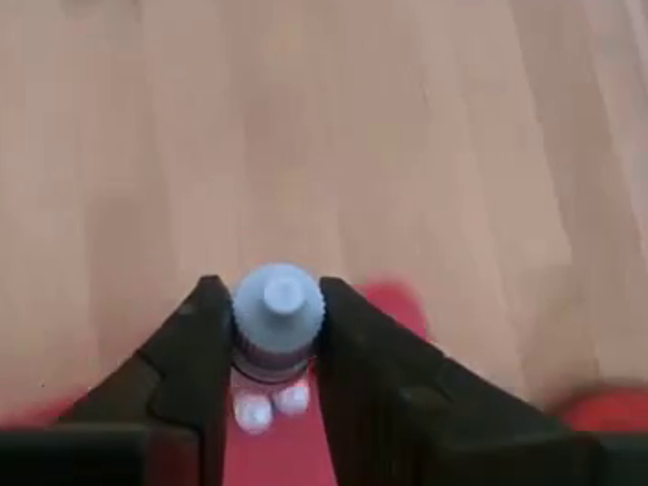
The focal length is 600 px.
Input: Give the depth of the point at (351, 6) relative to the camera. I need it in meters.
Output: around 0.370 meters
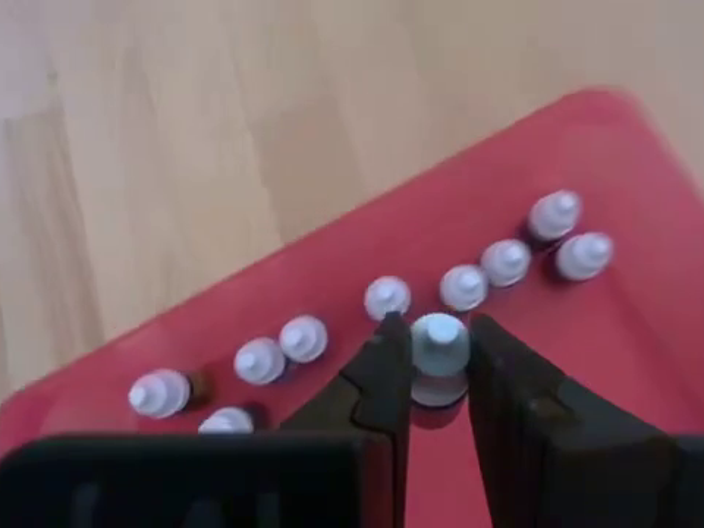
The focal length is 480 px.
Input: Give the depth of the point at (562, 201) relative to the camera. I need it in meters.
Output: around 0.180 meters
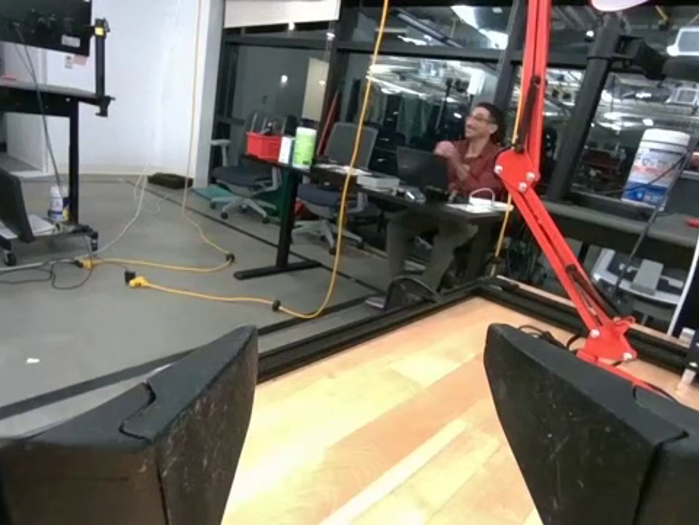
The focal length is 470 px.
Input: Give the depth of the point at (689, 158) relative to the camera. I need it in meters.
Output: around 1.283 meters
